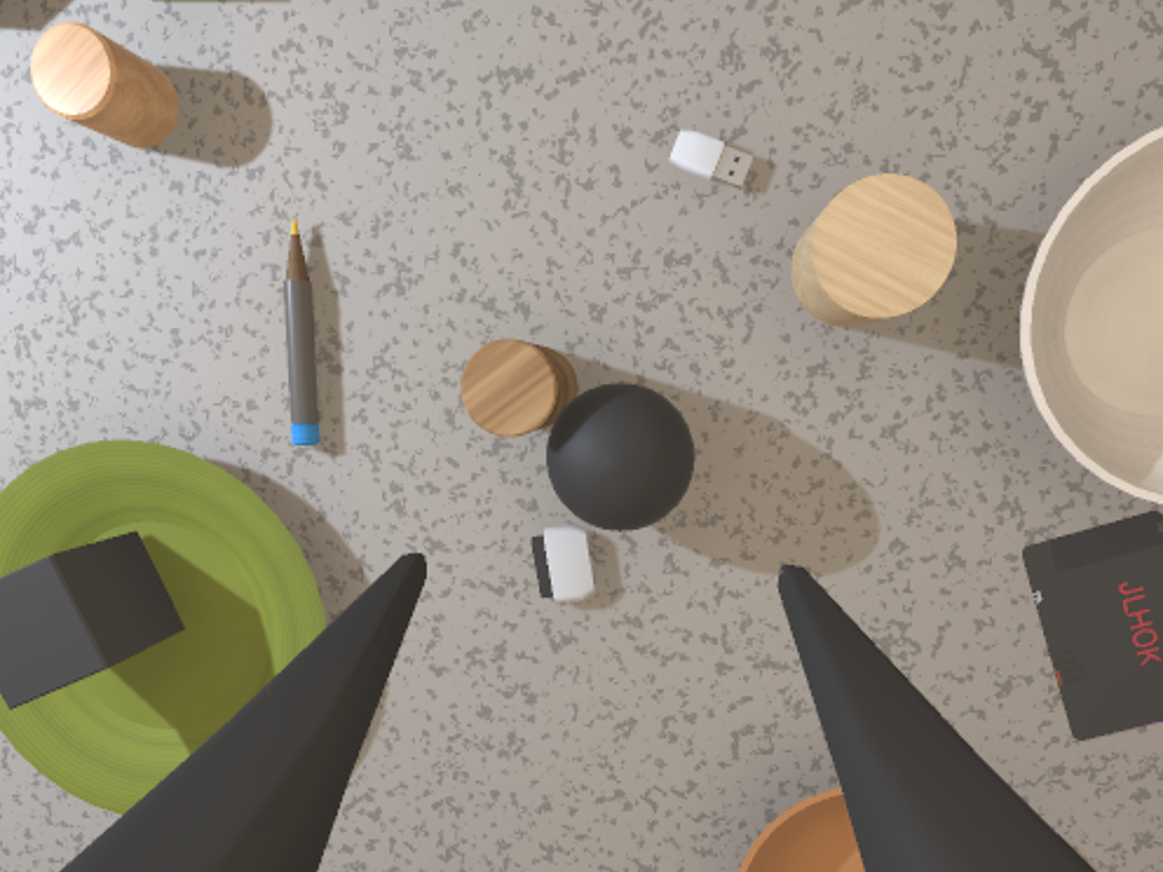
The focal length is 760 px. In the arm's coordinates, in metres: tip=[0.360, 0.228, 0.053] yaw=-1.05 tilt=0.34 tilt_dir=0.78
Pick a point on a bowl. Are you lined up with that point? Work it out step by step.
Bowl: pixel (1152, 317)
Where the gripper would land: (631, 495)
Offset right in the image: about 0.192 m
Offset up in the image: about 0.069 m
Image right, in the arm's axes = (cos(yaw), sin(yaw)) = (cos(-1.05), sin(-1.05)) = (0.498, -0.867)
Image up, in the arm's axes = (-sin(yaw), cos(yaw)) = (0.867, 0.498)
Move = offset right * image right + offset up * image up = 0.192 * (0.498, -0.867) + 0.069 * (0.867, 0.498) = (0.155, -0.132) m
Goal = tip + move = (0.360, 0.228) + (0.155, -0.132) = (0.515, 0.096) m
Distance to move = sqrt(0.155^2 + (-0.132)^2) = 0.204 m
Lined up (within 0.02 m)? 0.204 >= 0.02, so no
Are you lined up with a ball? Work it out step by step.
Ball: pixel (620, 455)
Where the gripper would land: (631, 495)
Offset right in the image: about -0.004 m
Offset up in the image: about 0.014 m
Image right, in the arm's axes = (cos(yaw), sin(yaw)) = (cos(-1.05), sin(-1.05)) = (0.498, -0.867)
Image up, in the arm's axes = (-sin(yaw), cos(yaw)) = (0.867, 0.498)
Move = offset right * image right + offset up * image up = -0.004 * (0.498, -0.867) + 0.014 * (0.867, 0.498) = (0.010, 0.010) m
Goal = tip + move = (0.360, 0.228) + (0.010, 0.010) = (0.370, 0.238) m
Distance to move = sqrt(0.010^2 + 0.010^2) = 0.014 m
Lined up (within 0.02 m)? 0.014 < 0.02, so yes
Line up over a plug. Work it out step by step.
Plug: pixel (563, 563)
Where the gripper would land: (631, 495)
Offset right in the image: about -0.029 m
Offset up in the image: about -0.037 m
Image right, in the arm's axes = (cos(yaw), sin(yaw)) = (cos(-1.05), sin(-1.05)) = (0.498, -0.867)
Image up, in the arm's axes = (-sin(yaw), cos(yaw)) = (0.867, 0.498)
Move = offset right * image right + offset up * image up = -0.029 * (0.498, -0.867) + (-0.037) * (0.867, 0.498) = (-0.047, 0.007) m
Goal = tip + move = (0.360, 0.228) + (-0.047, 0.007) = (0.313, 0.235) m
Distance to move = sqrt((-0.047)^2 + 0.007^2) = 0.048 m
Lined up before moving (within 0.02 m)? 0.048 >= 0.02, so no
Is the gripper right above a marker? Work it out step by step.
Marker: pixel (301, 345)
Where the gripper would land: (631, 495)
Offset right in the image: about -0.142 m
Offset up in the image: about 0.049 m
Image right, in the arm's axes = (cos(yaw), sin(yaw)) = (cos(-1.05), sin(-1.05)) = (0.498, -0.867)
Image up, in the arm's axes = (-sin(yaw), cos(yaw)) = (0.867, 0.498)
Move = offset right * image right + offset up * image up = -0.142 * (0.498, -0.867) + 0.049 * (0.867, 0.498) = (-0.028, 0.148) m
Goal = tip + move = (0.360, 0.228) + (-0.028, 0.148) = (0.332, 0.376) m
Distance to move = sqrt((-0.028)^2 + 0.148^2) = 0.151 m
Lined up (within 0.02 m)? 0.151 >= 0.02, so no
